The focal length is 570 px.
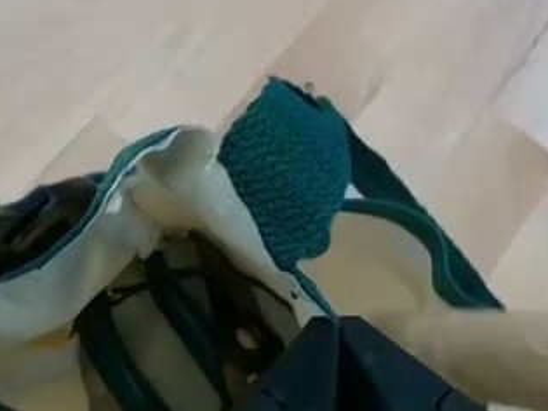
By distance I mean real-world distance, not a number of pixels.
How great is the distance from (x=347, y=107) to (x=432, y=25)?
0.211 ft

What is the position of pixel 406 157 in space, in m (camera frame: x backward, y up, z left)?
(-0.268, 0.022, -0.063)

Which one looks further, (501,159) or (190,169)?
(501,159)

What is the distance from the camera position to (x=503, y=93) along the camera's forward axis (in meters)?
0.28

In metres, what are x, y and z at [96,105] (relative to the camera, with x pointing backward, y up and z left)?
(-0.261, 0.045, 0.081)

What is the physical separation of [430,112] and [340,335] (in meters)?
0.20

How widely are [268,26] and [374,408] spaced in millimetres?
235

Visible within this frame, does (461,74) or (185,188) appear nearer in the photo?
(185,188)

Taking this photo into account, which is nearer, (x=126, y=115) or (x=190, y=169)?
(x=190, y=169)

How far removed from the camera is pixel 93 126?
0.26 metres

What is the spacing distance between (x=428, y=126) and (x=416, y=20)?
57 mm

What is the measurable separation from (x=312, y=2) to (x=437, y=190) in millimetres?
111

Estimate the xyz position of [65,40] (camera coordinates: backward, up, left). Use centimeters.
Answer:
(-26.8, 7.6, 9.7)

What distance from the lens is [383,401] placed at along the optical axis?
0.229ft

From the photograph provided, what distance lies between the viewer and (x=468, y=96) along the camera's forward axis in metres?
0.28

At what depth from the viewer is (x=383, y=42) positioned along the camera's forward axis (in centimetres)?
28.2

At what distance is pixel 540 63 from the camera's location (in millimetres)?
287

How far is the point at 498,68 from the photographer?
0.28m

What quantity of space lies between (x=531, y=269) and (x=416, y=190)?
0.213ft

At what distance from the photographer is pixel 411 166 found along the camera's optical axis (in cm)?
26.7

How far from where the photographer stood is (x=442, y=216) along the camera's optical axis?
0.26 m
